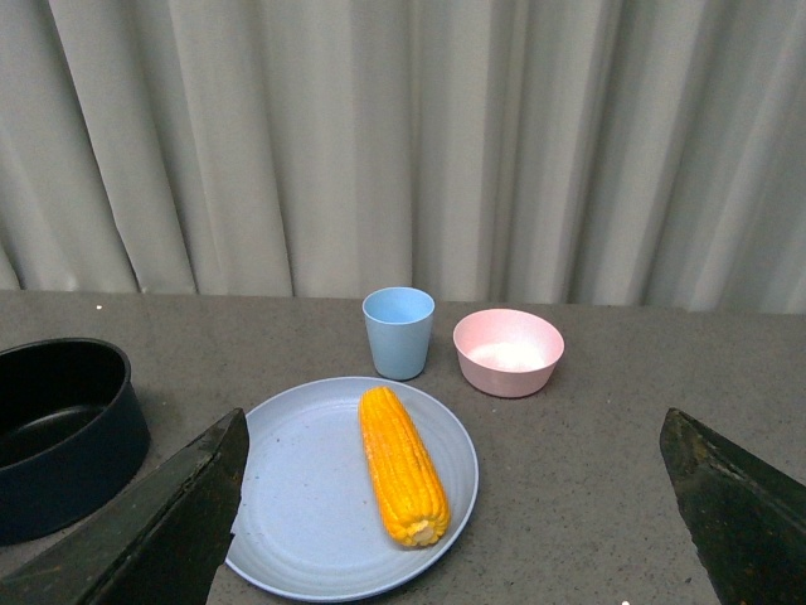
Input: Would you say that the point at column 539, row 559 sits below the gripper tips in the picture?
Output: yes
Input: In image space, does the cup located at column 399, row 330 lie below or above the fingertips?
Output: above
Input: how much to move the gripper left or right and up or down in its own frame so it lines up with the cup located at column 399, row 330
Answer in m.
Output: 0.013 m left, 0.207 m down
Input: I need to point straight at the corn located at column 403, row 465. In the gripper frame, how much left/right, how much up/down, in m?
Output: 0.009 m left, 0.230 m down
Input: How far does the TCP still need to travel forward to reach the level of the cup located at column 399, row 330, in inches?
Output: 14.1 in
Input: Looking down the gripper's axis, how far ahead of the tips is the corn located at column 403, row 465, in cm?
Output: 20.0 cm
